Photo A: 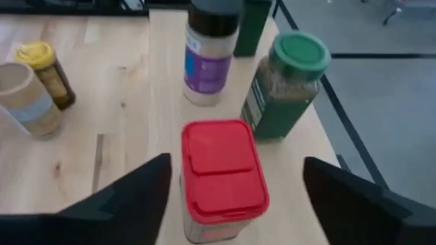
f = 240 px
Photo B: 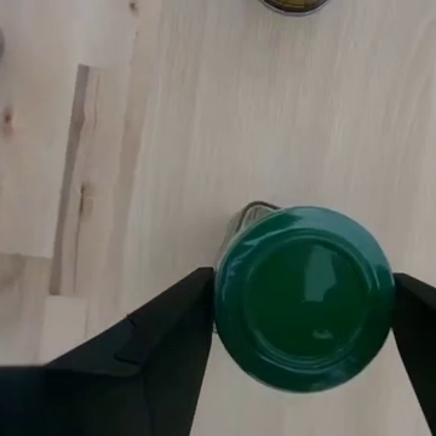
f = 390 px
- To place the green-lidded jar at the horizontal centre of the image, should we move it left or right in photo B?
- left
